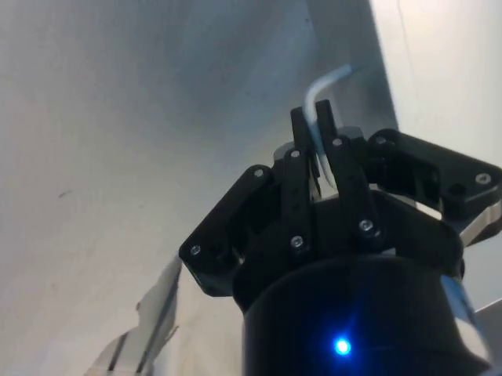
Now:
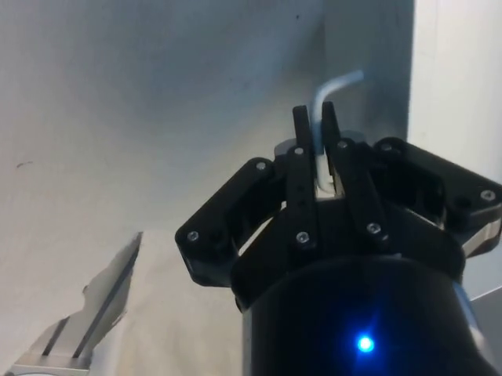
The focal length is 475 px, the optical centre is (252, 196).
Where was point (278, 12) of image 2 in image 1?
[283, 18]
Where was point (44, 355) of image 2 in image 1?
[109, 370]
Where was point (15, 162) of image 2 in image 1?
[56, 193]
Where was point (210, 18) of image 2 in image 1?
[216, 35]
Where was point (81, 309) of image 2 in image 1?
[137, 325]
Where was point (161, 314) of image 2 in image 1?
[214, 328]
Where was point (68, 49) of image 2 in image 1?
[87, 84]
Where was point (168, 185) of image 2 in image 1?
[200, 201]
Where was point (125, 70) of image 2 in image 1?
[142, 97]
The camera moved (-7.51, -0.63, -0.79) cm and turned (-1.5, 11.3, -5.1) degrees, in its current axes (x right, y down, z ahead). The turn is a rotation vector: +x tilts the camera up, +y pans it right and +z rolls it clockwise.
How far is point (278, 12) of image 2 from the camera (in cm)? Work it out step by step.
Match in image 1: (283, 18)
Lens distortion: small
Corrected for the turn = (283, 18) rotated by (1.5, -11.3, 5.1) degrees = (205, 2)
Parallax in x = 205 - 278 = -73 px
Pixels from centre = 205 - 252 = -47 px
Depth = (focal length * move right - pixels from centre * move ahead) / parallax = (475 * (-7.51) - (-47) * (-0.79)) / (-73) = (-3567.25 - 37.13) / (-73) = -3604.38 / (-73) = 49.4 cm
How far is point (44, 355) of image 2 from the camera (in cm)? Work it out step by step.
Match in image 1: (109, 370)
Lens distortion: small
Corrected for the turn = (109, 370) rotated by (1.5, -11.3, 5.1) degrees = (-15, 352)
Parallax in x = -15 - 44 = -59 px
Pixels from centre = -15 - 252 = -267 px
Depth = (focal length * move right - pixels from centre * move ahead) / parallax = (475 * (-7.51) - (-267) * (-0.79)) / (-59) = (-3567.25 - 210.93) / (-59) = -3778.18 / (-59) = 64.0 cm
